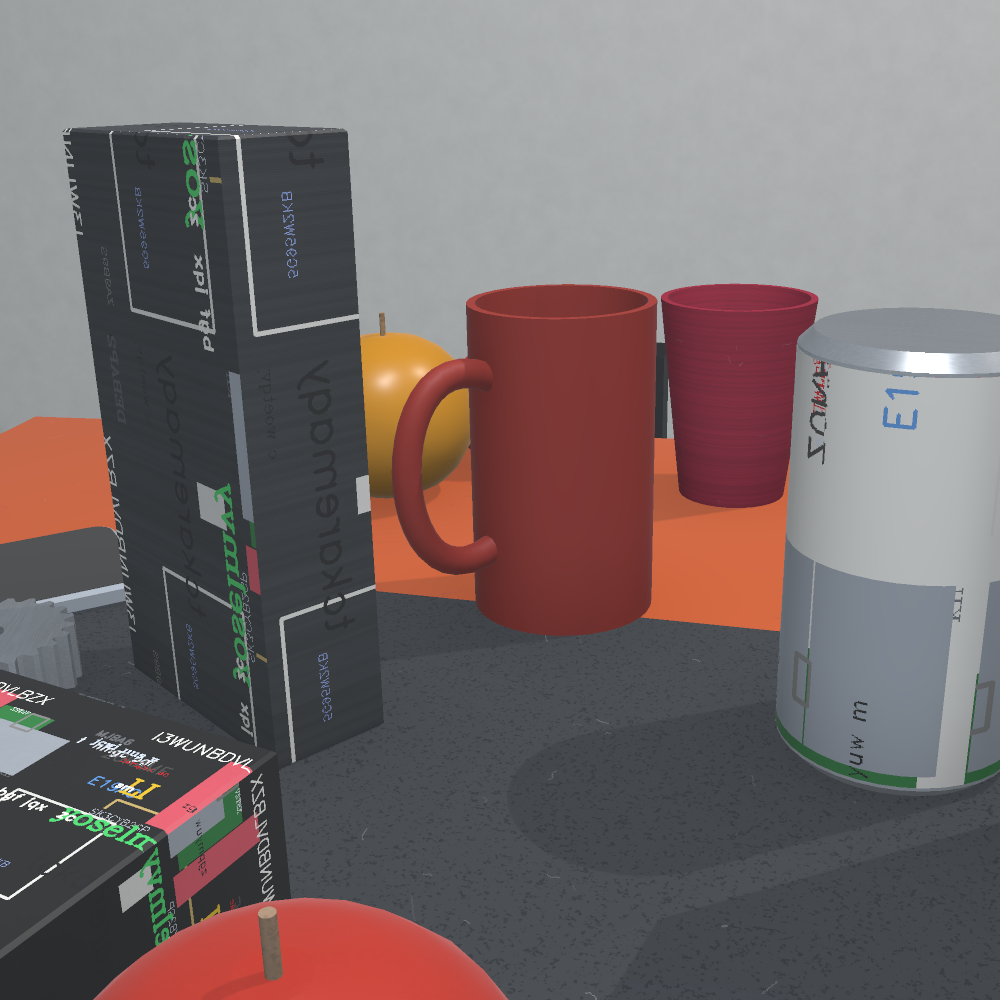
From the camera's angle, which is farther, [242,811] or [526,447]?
[526,447]

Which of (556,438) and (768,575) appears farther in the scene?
(768,575)

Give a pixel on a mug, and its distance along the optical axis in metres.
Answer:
[547, 457], 0.413 metres

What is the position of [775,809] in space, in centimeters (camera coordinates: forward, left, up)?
(33.1, -7.4, -8.3)

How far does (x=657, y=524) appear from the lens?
21.18 inches

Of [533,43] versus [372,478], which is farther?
[533,43]

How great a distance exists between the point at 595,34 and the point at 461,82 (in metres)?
0.395

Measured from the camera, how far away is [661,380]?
10.120 ft

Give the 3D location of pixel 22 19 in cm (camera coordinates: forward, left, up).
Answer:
(365.0, 140.5, 141.4)

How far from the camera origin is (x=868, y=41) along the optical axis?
3262mm

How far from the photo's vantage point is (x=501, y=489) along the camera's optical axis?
1.394 ft

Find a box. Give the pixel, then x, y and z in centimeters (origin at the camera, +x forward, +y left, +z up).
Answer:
(235,419), at (32.3, 6.9, 2.1)

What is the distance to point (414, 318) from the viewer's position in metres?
3.738

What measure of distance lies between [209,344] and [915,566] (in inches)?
7.45

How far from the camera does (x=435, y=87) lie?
137.86 inches

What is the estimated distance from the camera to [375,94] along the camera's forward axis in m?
3.538

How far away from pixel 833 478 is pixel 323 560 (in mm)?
140

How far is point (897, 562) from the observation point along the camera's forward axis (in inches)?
12.26

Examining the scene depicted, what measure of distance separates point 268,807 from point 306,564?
0.099m
